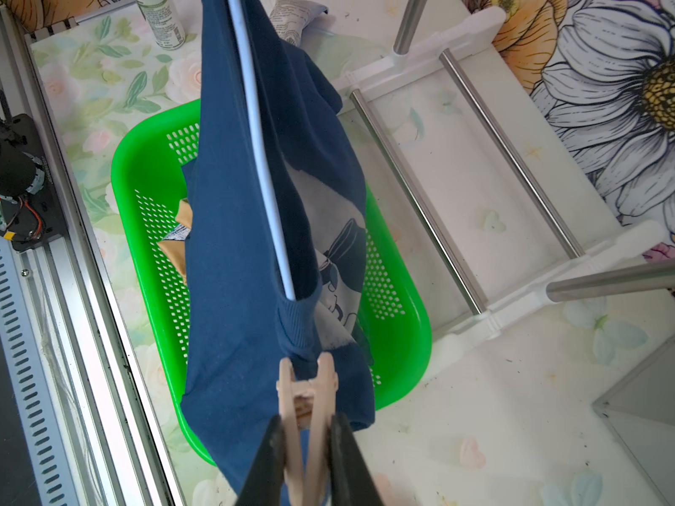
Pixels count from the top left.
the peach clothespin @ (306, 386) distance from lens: 10.6 centimetres
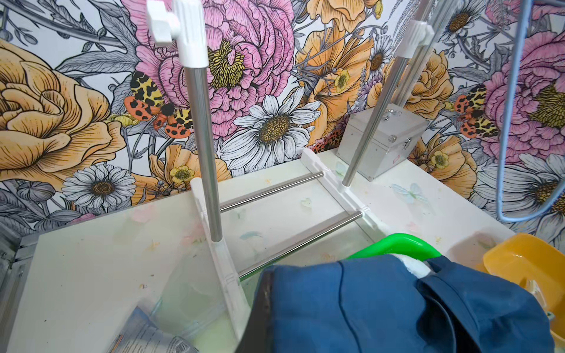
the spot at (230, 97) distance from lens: 47.4 centimetres
